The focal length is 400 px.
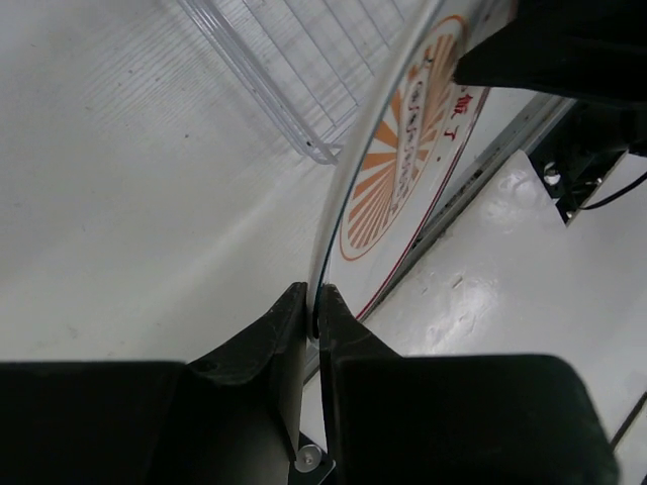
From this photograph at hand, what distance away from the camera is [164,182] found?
1.075 feet

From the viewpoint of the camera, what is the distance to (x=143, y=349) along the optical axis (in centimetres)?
33.6

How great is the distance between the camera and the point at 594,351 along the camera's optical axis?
57.3 centimetres

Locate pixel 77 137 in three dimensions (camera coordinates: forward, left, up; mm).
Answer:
(299, 190, 84)

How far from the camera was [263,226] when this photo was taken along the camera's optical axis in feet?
1.198

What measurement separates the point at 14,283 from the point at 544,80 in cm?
36.6

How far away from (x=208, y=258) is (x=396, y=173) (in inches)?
8.84

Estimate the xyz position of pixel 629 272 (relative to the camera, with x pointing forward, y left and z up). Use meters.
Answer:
(0.582, -0.451, -0.036)

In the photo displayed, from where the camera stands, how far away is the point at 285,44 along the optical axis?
354mm

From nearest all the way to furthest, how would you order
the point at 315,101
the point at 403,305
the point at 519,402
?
the point at 519,402
the point at 315,101
the point at 403,305

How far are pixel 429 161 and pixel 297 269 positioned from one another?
20.6 centimetres

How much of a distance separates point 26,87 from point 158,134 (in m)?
0.091

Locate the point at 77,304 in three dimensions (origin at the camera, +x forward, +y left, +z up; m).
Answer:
(0.313, 0.199, -0.045)

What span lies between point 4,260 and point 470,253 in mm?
440

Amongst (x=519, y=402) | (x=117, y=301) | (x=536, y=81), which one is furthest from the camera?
(x=117, y=301)

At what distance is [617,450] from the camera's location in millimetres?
620

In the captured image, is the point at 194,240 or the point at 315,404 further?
the point at 194,240

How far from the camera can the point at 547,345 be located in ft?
1.739

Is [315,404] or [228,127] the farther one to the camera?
[228,127]

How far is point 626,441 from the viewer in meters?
0.627

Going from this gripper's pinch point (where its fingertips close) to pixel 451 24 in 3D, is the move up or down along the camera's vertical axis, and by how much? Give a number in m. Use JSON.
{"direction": "up", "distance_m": 0.099}

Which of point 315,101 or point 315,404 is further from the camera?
point 315,101

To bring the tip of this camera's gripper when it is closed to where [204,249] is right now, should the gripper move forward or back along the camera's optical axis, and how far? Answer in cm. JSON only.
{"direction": "forward", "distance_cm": 19.7}

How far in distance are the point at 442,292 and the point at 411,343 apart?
2.63 inches

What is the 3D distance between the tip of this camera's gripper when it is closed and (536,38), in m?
0.131

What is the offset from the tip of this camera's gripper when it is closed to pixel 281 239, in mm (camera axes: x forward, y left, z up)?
(224, 36, 24)

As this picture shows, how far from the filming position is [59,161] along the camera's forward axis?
29.6cm
